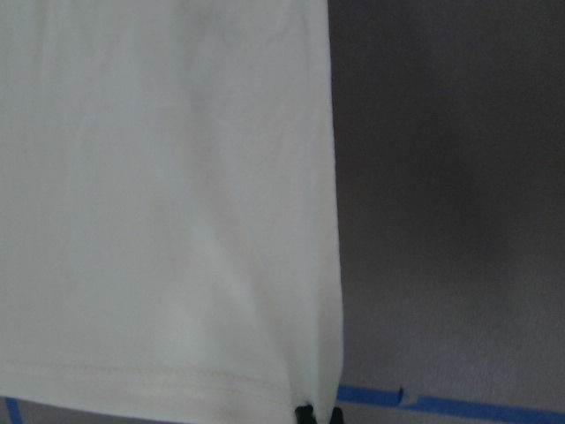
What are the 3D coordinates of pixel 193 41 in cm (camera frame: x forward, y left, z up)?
(19.2, 4.2, 8.0)

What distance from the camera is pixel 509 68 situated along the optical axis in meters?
0.168

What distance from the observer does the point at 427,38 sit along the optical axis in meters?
0.172

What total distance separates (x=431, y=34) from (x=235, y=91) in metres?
0.090

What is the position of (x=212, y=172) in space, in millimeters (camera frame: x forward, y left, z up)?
(207, 36, 19)

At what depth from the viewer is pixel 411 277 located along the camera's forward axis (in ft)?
0.652

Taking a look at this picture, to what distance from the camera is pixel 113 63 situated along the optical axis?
205mm

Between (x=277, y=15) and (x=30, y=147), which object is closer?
(x=277, y=15)

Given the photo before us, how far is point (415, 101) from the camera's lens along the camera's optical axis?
18.0cm

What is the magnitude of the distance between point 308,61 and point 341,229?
8.0 cm

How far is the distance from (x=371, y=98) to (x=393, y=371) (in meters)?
0.140

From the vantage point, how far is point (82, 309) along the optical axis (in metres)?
0.250

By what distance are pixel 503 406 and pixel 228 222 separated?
0.549 ft

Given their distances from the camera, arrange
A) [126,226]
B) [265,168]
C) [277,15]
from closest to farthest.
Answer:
1. [277,15]
2. [265,168]
3. [126,226]

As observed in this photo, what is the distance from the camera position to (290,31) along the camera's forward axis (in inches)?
7.14

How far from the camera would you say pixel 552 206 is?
0.177 m

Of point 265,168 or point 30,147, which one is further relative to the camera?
point 30,147

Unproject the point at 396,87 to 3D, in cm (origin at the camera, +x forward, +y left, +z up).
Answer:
(18.0, -5.0, 5.4)

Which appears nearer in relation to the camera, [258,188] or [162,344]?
[258,188]

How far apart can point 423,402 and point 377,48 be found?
0.178m

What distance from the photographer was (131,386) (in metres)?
0.245

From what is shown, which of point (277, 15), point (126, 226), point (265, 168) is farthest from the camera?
point (126, 226)

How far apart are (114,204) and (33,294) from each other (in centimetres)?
9.1
